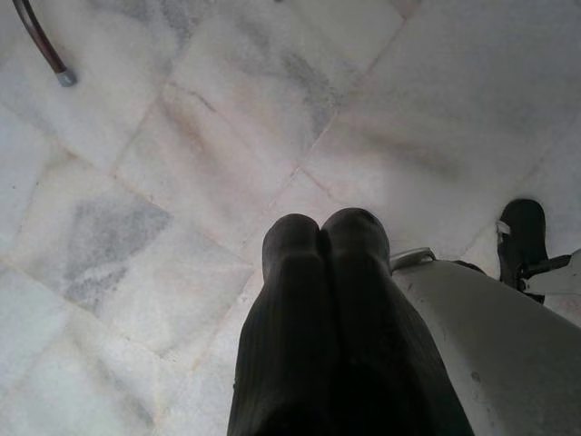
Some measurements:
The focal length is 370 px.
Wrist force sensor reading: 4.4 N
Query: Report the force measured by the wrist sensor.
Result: 4.4 N
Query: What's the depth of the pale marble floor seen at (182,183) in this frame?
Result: 0.651 m
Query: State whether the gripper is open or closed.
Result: The gripper looks closed, with its two dark fingers pressed together.
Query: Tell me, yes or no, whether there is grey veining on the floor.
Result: Yes, there is.
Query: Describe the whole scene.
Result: The camera looks down past two dark gripper fingers at a pale marble floor with grey and brownish veining. A light grey, smooth object sits at the lower right, with a dark, shoe-like shape beyond it. The tip of a curved brown rod with a grey end pokes in at the upper left.
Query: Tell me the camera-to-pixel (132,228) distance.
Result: 0.668 m
